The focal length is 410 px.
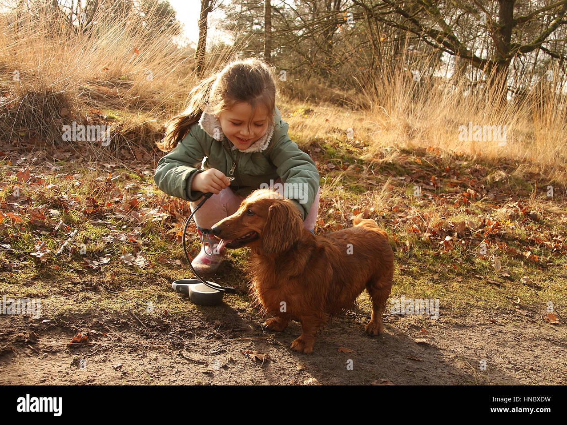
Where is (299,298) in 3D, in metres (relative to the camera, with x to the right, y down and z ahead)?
(0.11, 0.56, 2.62)

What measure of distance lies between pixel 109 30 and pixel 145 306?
615cm

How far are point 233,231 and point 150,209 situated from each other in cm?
234

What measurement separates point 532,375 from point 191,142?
304 cm

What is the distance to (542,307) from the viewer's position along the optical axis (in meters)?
3.92

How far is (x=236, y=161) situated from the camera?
133 inches

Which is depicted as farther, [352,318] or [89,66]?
[89,66]

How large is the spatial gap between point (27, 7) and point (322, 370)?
23.7 ft

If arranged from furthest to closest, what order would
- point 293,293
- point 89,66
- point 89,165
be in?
point 89,66, point 89,165, point 293,293

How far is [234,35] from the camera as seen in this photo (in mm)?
8383

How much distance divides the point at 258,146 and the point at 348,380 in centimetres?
182

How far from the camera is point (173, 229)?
13.7 ft

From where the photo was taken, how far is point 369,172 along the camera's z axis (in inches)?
269

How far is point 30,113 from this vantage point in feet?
18.4

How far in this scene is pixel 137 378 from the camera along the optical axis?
7.42 ft

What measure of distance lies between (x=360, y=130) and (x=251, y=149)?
17.8ft

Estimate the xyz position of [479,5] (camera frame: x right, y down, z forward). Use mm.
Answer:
(4334, -4585, 9005)

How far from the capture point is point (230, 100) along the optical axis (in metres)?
2.91

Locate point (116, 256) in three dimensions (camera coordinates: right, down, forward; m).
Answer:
(-1.51, 0.39, 3.67)

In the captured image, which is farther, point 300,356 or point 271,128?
point 271,128

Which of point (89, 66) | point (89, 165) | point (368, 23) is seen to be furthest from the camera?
point (368, 23)

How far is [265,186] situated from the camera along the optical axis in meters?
3.54
